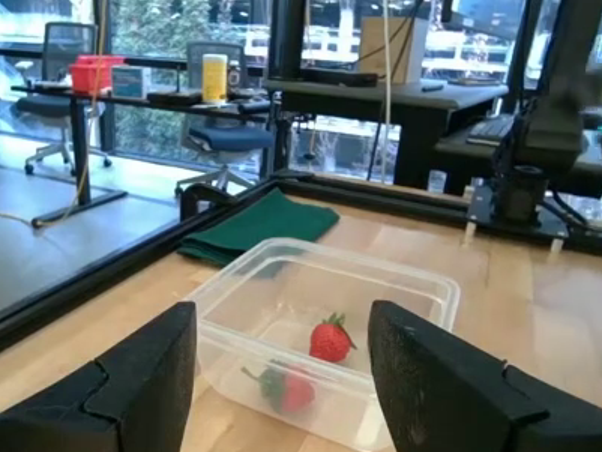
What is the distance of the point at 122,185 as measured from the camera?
10.327ft

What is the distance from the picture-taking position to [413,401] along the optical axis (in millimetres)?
84

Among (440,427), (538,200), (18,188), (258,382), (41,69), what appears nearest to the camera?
(440,427)

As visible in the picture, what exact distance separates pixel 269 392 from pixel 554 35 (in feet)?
1.889

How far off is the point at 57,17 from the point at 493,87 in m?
3.192

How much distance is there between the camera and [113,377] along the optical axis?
67 mm

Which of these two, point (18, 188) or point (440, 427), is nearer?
point (440, 427)

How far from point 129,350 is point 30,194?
3.201m

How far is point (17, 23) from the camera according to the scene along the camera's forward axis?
337.4 cm

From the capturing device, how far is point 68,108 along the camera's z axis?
9.585 feet

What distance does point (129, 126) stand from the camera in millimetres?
3379

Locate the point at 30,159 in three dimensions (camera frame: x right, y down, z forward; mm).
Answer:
(-1870, -460, 3167)

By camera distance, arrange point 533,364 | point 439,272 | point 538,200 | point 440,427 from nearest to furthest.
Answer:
point 440,427
point 533,364
point 439,272
point 538,200

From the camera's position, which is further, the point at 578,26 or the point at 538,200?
the point at 538,200

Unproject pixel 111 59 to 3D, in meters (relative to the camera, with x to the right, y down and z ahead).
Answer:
(-0.867, -0.763, 2.151)

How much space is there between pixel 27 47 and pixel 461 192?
11.692 feet

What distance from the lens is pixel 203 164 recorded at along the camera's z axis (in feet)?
11.087

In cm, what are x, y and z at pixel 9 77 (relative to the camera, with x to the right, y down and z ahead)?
(-220.2, -112.9, 345.1)

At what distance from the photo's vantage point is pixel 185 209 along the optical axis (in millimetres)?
704

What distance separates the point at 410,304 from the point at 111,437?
1.244ft

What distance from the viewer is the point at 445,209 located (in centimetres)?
78.3

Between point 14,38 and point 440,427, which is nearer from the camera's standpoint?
point 440,427

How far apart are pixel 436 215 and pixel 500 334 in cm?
31.4
